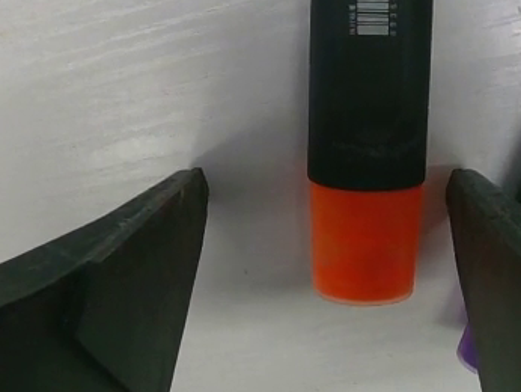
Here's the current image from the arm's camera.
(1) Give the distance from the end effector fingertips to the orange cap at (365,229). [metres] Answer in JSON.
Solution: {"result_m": 0.018}
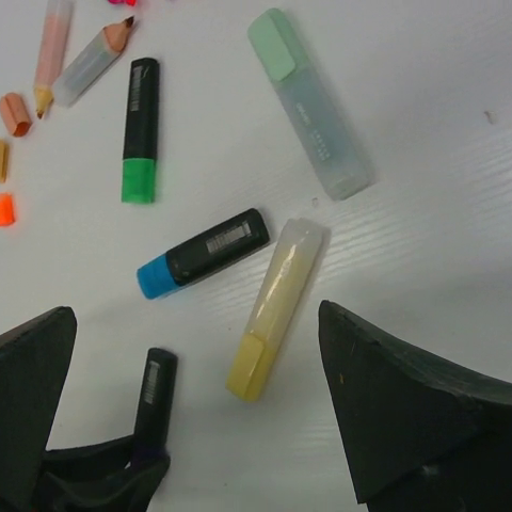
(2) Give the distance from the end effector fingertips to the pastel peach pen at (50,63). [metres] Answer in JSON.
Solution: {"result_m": 0.319}
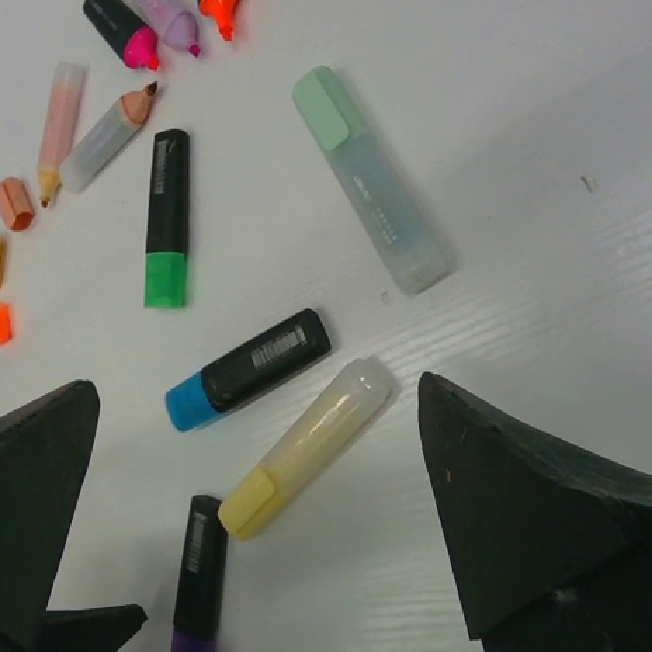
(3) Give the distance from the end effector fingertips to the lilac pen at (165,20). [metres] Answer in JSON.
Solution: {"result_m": 0.272}
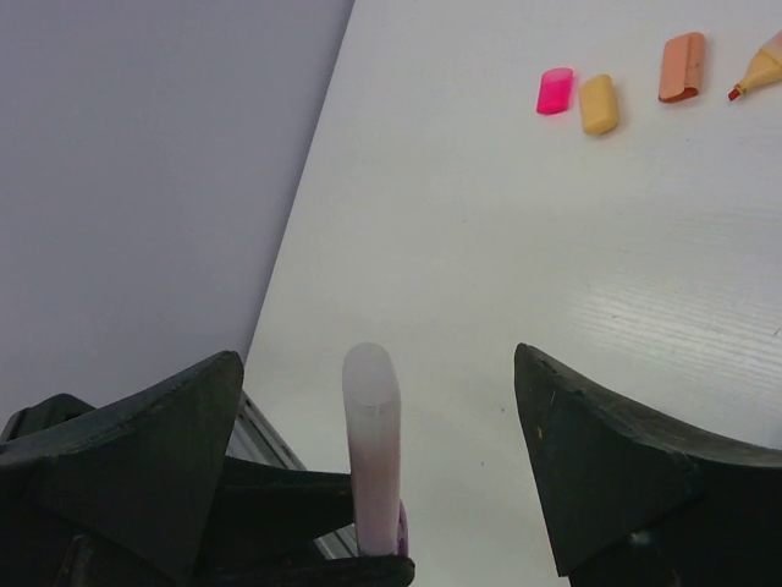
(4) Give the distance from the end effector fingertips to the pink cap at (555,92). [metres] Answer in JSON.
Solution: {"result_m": 0.323}
